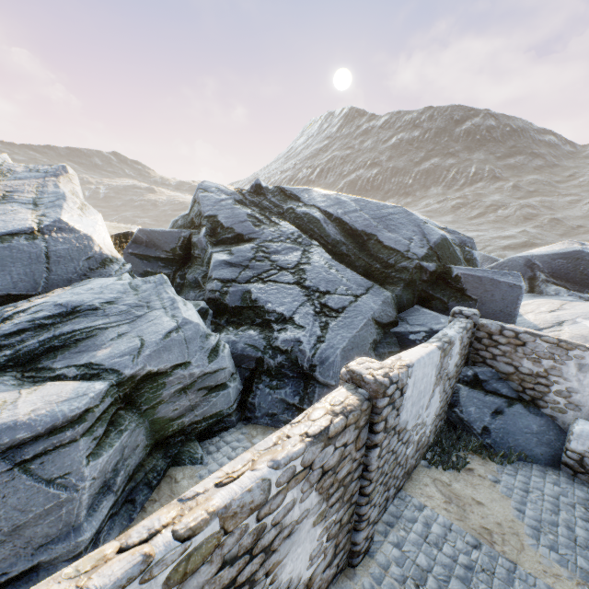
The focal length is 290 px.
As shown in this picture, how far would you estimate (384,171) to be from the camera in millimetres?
76750

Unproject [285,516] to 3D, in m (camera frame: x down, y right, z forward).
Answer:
(2.31, -0.09, 3.05)

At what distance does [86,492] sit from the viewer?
4.39 m

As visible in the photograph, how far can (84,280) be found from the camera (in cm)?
901

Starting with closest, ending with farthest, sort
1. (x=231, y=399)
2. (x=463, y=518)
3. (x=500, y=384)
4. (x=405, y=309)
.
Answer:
(x=463, y=518), (x=231, y=399), (x=500, y=384), (x=405, y=309)

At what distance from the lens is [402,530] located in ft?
17.6

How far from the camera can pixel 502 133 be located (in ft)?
242

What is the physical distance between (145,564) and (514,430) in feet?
29.7

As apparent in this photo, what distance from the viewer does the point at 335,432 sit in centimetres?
347

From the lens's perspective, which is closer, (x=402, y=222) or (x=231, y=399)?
(x=231, y=399)

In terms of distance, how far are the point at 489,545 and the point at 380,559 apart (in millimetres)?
2068

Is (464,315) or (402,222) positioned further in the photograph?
(402,222)

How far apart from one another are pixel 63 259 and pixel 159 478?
7.02 metres

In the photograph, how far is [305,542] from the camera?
11.5 feet

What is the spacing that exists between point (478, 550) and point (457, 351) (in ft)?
13.6

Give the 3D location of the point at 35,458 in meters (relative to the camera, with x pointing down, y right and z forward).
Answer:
(2.29, -3.62, 4.11)

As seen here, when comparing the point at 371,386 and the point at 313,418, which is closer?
the point at 313,418

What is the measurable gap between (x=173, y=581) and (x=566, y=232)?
5562 cm

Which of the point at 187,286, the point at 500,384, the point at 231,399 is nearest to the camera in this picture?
the point at 231,399

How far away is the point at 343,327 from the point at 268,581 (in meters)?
5.84

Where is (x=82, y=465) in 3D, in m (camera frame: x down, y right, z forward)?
(2.52, -3.13, 4.35)

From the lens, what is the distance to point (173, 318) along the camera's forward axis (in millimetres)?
6855

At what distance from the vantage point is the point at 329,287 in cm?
945
